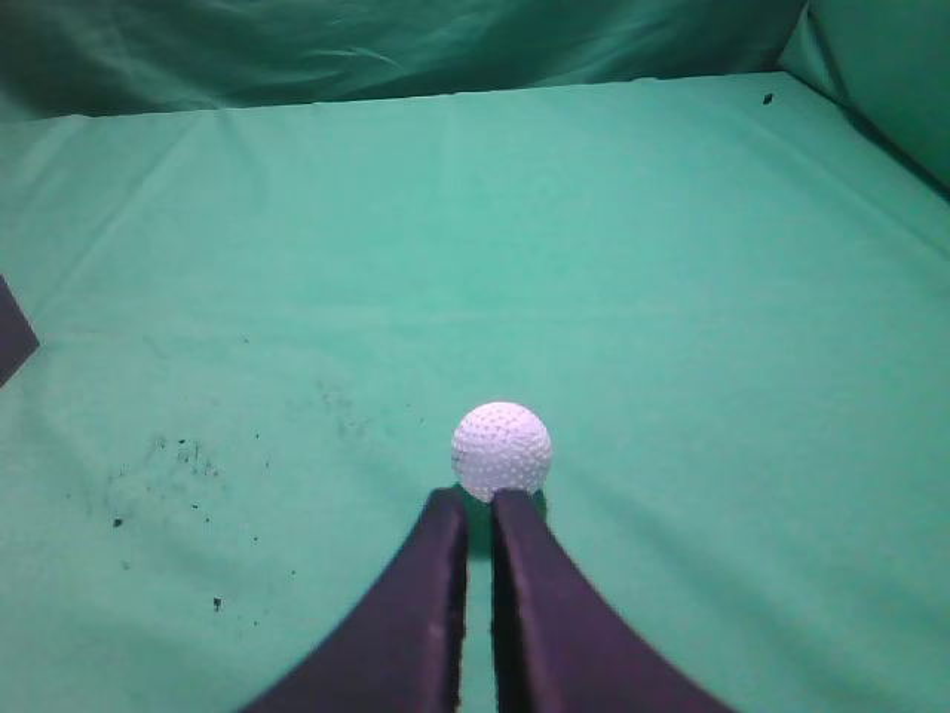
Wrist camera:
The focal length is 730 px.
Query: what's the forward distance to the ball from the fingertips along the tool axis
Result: Around 12.9 centimeters
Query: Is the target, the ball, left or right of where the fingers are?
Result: Right
